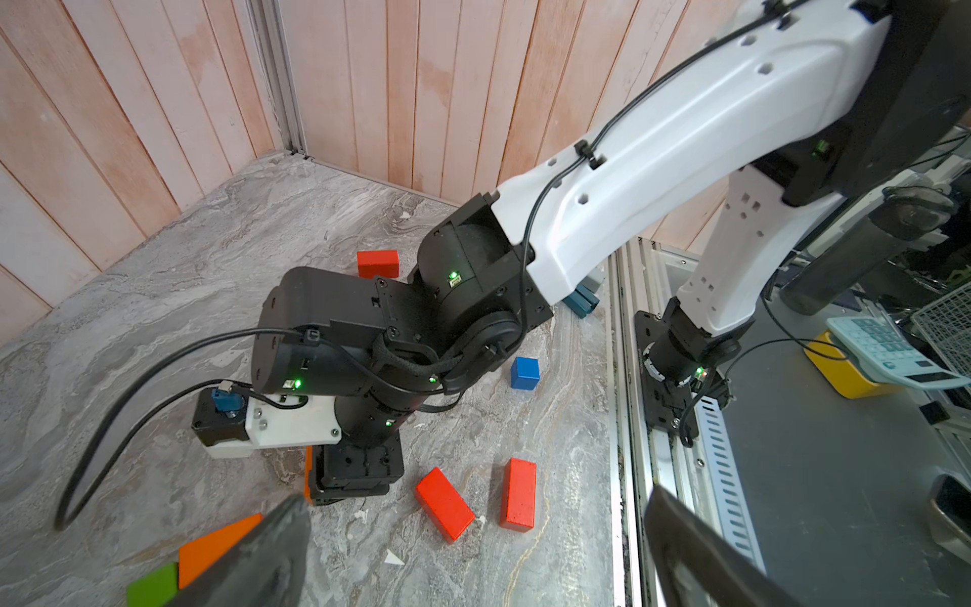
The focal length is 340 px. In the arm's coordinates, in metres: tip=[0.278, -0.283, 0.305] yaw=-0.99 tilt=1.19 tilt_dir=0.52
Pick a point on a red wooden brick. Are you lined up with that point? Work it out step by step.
Red wooden brick: at (450, 513)
Where the gripper would land if it went straight down: (433, 589)
Gap right in the image ≈ 0.011 m
Gap up in the image ≈ 0.053 m
Image right, in the arm's axes = (cos(yaw), sin(yaw)) = (cos(-0.99), sin(-0.99)) = (0.549, -0.836)
Image up, in the arm's axes = (-sin(yaw), cos(yaw)) = (0.836, 0.549)
Move = gap right · image right + gap up · image up = 0.011 · (0.549, -0.836) + 0.053 · (0.836, 0.549) = (0.050, 0.020) m
Goal = tip + move = (0.278, -0.283) + (0.050, 0.020) = (0.328, -0.263) m
Length of the move = √(0.050² + 0.020²) = 0.054 m
Lined up (within 0.02 m)? 0.054 ≥ 0.02, so no
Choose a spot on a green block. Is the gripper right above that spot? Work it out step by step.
Green block: at (163, 580)
Where the gripper would land if it went straight down: (433, 589)
Gap right in the image ≈ -0.211 m
Gap up in the image ≈ 0.002 m
Image right, in the arm's axes = (cos(yaw), sin(yaw)) = (cos(-0.99), sin(-0.99)) = (0.549, -0.836)
Image up, in the arm's axes = (-sin(yaw), cos(yaw)) = (0.836, 0.549)
Move = gap right · image right + gap up · image up = -0.211 · (0.549, -0.836) + 0.002 · (0.836, 0.549) = (-0.114, 0.177) m
Goal = tip + move = (0.278, -0.283) + (-0.114, 0.177) = (0.164, -0.106) m
Length of the move = √((-0.114)² + 0.177²) = 0.211 m
Lined up (within 0.02 m)? 0.211 ≥ 0.02, so no
